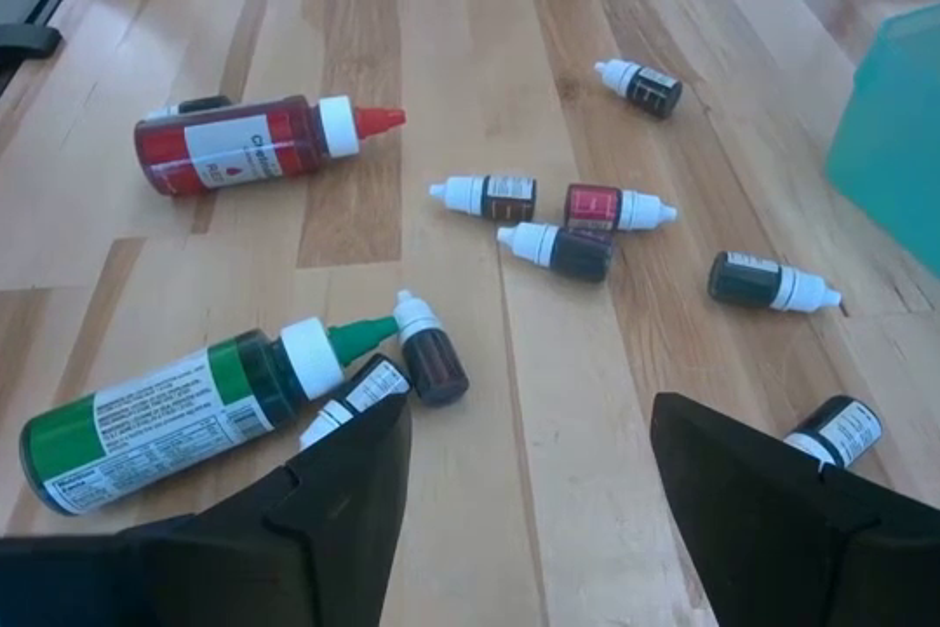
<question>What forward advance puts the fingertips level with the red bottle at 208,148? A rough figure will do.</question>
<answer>In the pointing direction, the distance still to close between the jaws and the red bottle at 208,148 is 0.17 m.</answer>
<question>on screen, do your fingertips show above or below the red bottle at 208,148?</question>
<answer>In the image, the fingertips are below the red bottle at 208,148.</answer>
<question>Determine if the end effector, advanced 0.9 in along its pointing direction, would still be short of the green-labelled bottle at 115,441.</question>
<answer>yes</answer>
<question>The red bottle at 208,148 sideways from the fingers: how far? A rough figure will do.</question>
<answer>The side-to-side move that centers the gripper on the red bottle at 208,148 is 0.13 m to the left.</answer>
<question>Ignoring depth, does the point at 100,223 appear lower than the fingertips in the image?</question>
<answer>No.</answer>
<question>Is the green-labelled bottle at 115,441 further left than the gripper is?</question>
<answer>yes</answer>
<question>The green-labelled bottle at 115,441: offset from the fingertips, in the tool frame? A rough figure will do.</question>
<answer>Measured from the fingertips in the gripper frame, the green-labelled bottle at 115,441 lies 0.12 m to the left, 0.04 m down and 0.05 m forward.</answer>
